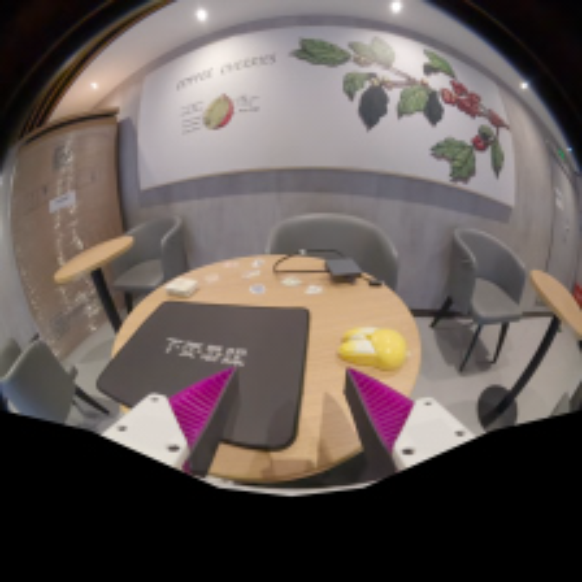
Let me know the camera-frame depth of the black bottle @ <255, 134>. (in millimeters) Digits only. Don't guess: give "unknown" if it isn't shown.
unknown

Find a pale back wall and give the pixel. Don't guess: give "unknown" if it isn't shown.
<287, 118>

